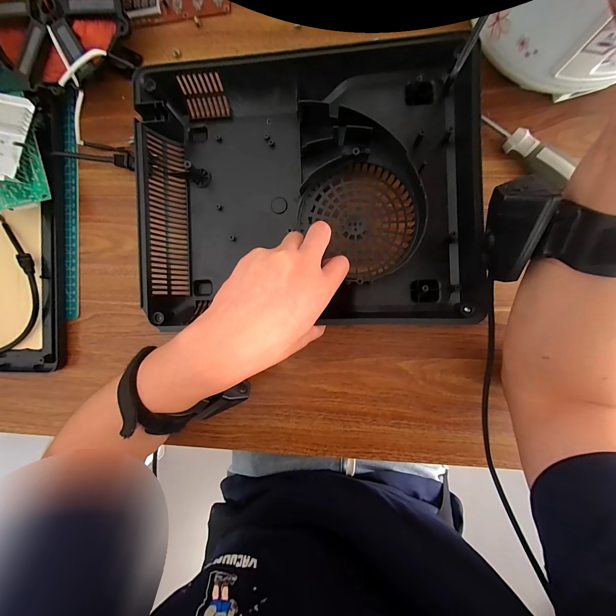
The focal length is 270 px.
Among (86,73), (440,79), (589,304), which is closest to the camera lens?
(589,304)

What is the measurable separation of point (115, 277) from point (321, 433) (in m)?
0.32

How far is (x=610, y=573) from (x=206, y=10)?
610mm

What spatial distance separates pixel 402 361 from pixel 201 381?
21.8 centimetres

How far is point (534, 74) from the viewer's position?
0.26m

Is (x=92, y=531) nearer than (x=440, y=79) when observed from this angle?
Yes

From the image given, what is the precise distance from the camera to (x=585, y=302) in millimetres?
181

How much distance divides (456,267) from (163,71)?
14.57 inches

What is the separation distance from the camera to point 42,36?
0.31 m

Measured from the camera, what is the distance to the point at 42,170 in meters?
0.33

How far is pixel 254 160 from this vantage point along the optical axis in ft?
1.04

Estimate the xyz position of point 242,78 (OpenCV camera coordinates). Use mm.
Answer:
(-71, -247, 292)

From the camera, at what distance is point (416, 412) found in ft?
1.02

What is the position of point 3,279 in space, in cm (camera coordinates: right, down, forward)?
(-51.1, -4.8, 45.6)

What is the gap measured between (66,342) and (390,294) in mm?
404

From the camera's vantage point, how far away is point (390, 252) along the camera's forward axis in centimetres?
30.0

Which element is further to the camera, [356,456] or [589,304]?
[356,456]

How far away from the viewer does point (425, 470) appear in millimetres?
412

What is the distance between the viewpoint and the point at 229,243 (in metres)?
0.32

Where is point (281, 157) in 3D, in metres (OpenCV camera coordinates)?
(-0.031, -0.172, 0.311)

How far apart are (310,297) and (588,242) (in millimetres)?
180

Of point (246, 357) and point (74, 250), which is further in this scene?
point (74, 250)

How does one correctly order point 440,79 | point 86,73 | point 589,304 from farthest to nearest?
point 86,73 > point 440,79 > point 589,304
